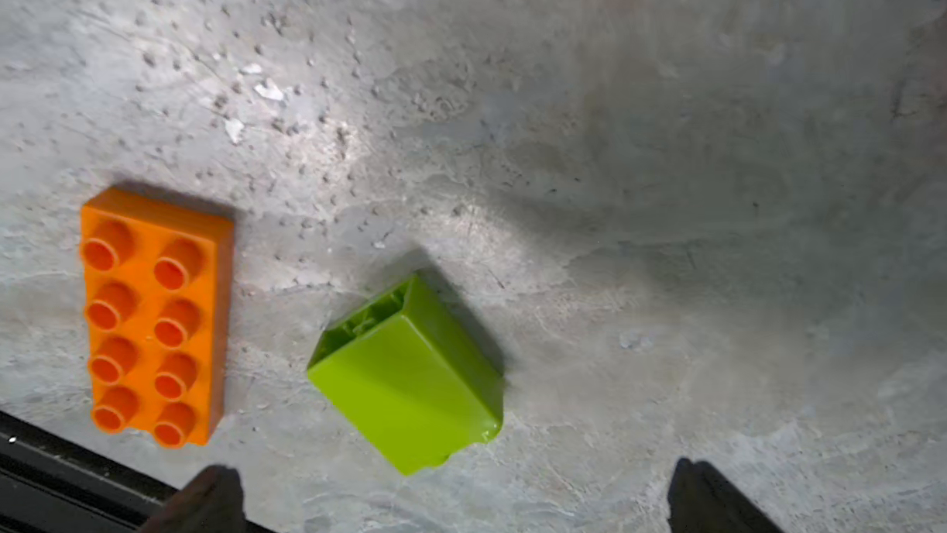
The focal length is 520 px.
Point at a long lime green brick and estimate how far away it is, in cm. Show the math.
Location: (398, 366)
Endpoints: (356, 428), (469, 336)
Span in pixels = sqrt((469 - 356)**2 + (428 - 336)**2) = 146 px
True span ~ 3.5 cm
Depth = focal length * true span / span in pixels = 520 * 3.5 / 146 = 12.5 cm
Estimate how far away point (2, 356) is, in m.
0.150
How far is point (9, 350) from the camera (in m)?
0.149
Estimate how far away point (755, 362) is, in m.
0.132
